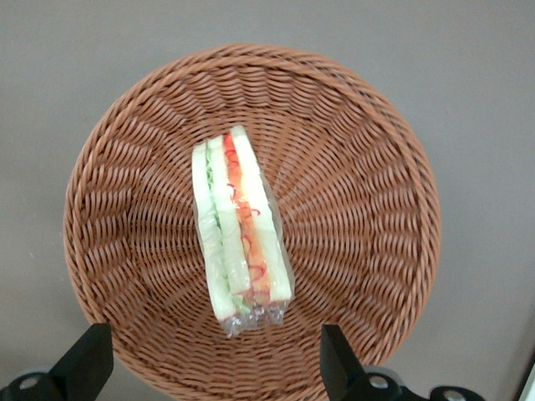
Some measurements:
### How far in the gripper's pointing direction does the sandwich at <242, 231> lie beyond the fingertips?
62 mm

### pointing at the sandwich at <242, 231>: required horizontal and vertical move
Right: 11 mm, then up: 33 mm

